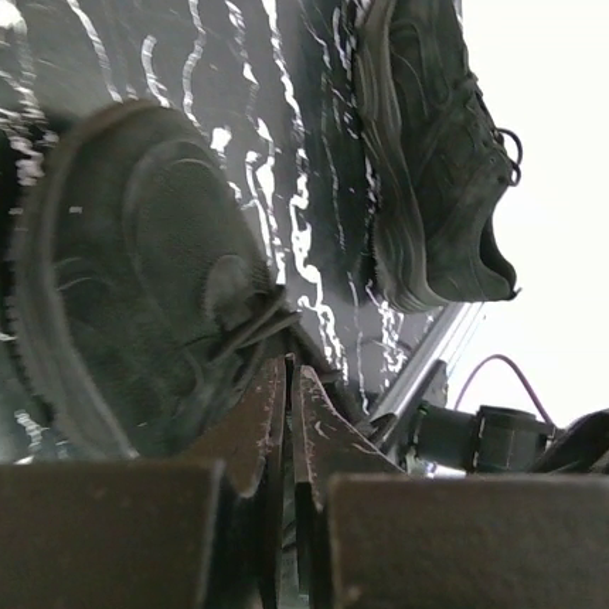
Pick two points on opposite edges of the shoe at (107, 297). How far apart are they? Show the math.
Physical size ≈ 10.2 cm
Opposite edges: (17, 344), (248, 226)
Apparent size = √((248 − 17)² + (344 − 226)²) = 259 px
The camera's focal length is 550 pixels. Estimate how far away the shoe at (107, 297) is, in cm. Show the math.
Depth = focal length × physical size ÷ apparent size = 550 × 10.2 ÷ 259 = 21.7 cm
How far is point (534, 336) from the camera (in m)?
0.83
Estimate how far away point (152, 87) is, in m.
0.26
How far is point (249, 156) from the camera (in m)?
0.33
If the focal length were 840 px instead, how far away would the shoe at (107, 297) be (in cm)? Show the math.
Depth = focal length × physical size ÷ apparent size = 840 × 10.2 ÷ 259 = 33.1 cm
